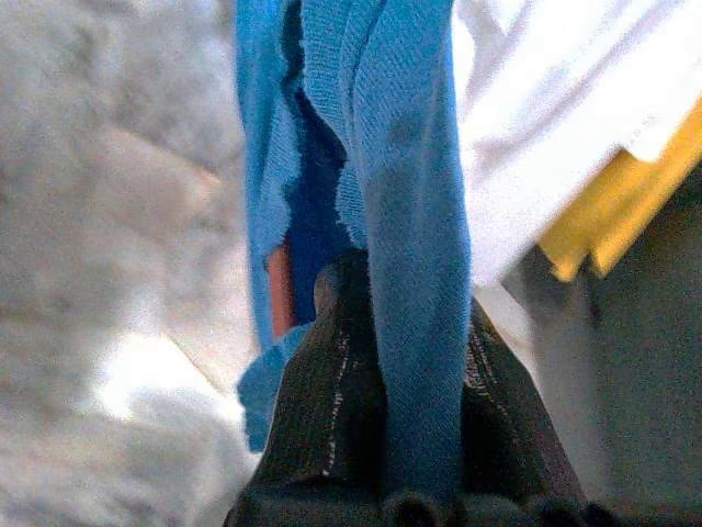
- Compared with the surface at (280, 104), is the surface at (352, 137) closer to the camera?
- yep
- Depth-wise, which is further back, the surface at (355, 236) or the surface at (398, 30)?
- the surface at (355, 236)
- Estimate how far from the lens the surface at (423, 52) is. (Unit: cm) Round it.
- 6cm
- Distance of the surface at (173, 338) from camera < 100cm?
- yep
